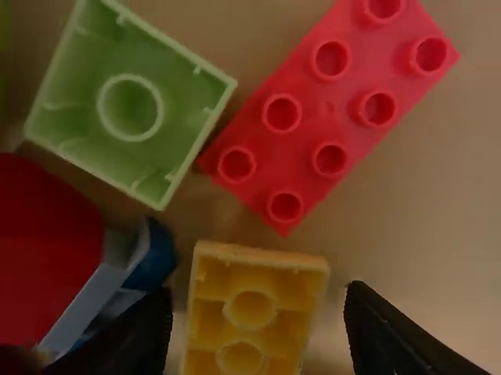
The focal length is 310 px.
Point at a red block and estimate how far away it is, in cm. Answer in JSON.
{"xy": [374, 55], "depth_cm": 7.3}
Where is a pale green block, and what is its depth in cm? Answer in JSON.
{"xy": [129, 105], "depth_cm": 6.9}
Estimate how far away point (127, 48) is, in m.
0.069
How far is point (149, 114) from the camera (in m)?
0.072
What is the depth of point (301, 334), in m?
0.088
